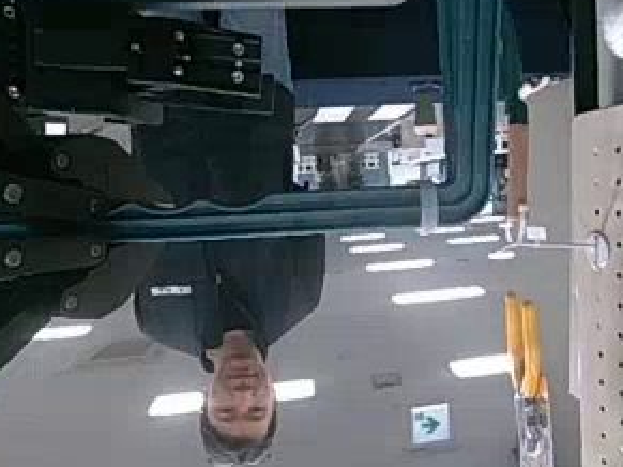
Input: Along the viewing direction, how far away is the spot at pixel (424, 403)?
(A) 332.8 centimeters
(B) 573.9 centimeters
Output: (A) 332.8 centimeters
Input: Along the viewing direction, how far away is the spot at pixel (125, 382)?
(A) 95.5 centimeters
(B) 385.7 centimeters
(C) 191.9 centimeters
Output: (B) 385.7 centimeters
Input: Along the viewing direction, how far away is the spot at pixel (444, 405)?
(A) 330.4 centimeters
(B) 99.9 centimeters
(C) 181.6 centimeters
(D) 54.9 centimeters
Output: (A) 330.4 centimeters
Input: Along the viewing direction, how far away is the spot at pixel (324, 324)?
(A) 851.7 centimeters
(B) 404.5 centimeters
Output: (B) 404.5 centimeters
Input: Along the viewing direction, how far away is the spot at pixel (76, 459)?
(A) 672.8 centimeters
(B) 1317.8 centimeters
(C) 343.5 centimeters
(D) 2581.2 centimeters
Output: (C) 343.5 centimeters
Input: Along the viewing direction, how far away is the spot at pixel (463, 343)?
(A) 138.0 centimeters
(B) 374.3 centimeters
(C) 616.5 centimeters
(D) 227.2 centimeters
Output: (B) 374.3 centimeters
